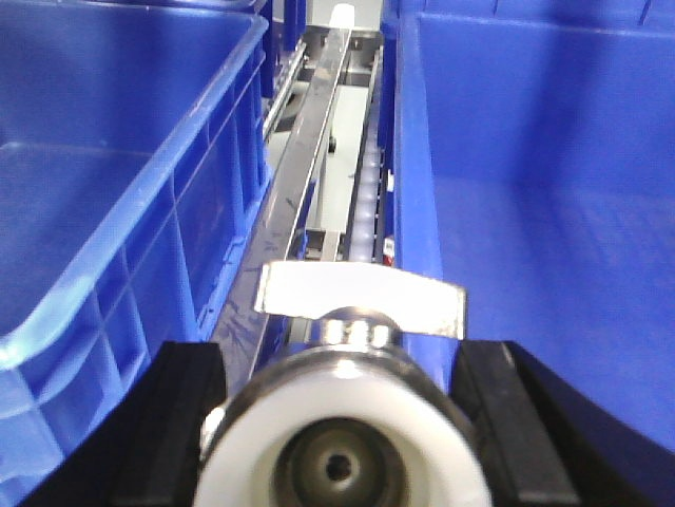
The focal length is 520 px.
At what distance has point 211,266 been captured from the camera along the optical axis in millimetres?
410

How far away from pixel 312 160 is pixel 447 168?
14.4cm

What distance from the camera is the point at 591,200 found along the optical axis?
1.732 ft

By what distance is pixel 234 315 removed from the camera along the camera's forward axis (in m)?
0.37

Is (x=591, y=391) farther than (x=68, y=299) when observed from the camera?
Yes

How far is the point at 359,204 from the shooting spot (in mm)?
545

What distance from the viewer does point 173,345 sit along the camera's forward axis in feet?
0.34

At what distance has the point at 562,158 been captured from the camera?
0.52 meters

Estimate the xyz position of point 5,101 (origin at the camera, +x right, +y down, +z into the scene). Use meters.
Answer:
(-0.336, -0.134, 0.528)

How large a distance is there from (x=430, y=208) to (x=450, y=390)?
13.9cm

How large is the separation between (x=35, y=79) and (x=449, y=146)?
42.7cm

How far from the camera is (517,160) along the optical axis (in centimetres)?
52.5

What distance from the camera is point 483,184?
1.775 ft

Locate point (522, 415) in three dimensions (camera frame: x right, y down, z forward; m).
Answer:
(0.031, 0.030, 0.086)

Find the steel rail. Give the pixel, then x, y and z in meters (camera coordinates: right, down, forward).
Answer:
[306, 160], at (-0.033, -0.081, 0.561)

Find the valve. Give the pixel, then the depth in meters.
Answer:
(348, 450), 0.097 meters

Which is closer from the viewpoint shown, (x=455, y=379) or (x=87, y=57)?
(x=455, y=379)

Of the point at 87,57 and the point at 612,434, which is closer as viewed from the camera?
the point at 612,434

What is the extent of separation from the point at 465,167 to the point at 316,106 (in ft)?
0.83
